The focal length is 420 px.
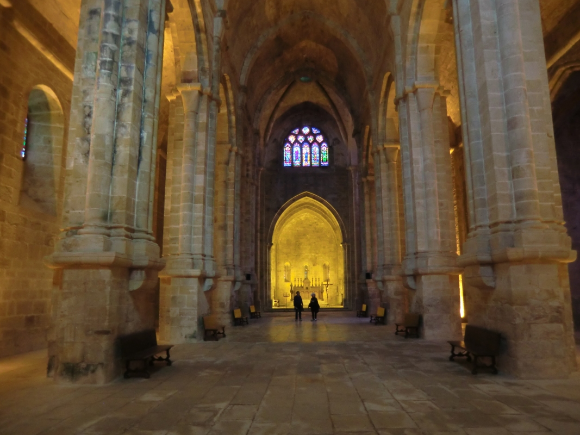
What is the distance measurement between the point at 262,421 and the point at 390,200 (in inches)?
527

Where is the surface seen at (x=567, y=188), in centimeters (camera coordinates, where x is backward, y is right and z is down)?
(-1544, 1030, -106)

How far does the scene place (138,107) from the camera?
775cm

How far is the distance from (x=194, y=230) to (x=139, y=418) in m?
7.62

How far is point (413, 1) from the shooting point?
1182 centimetres

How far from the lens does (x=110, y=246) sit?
273 inches

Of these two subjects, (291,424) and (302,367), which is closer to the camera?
(291,424)

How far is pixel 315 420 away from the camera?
15.1 feet

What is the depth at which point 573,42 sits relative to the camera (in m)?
13.2

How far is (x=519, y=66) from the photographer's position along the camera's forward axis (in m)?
7.02

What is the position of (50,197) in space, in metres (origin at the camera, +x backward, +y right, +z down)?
(-12.06, -6.96, -0.59)

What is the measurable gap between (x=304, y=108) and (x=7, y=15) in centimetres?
2332

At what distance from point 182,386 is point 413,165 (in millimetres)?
9159

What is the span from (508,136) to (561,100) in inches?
412

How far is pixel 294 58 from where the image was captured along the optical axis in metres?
24.2

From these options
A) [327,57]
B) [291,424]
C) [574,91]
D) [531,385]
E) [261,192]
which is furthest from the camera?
[261,192]

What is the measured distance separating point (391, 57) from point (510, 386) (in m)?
12.0

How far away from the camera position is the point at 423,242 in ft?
39.7

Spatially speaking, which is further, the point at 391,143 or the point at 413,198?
the point at 391,143

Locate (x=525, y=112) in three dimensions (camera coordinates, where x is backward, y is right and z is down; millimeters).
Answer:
(-6902, 3919, -1738)

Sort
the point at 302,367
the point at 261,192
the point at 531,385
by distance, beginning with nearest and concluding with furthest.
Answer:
the point at 531,385 → the point at 302,367 → the point at 261,192

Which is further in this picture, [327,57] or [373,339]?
[327,57]

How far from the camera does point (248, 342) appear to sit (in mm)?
10961
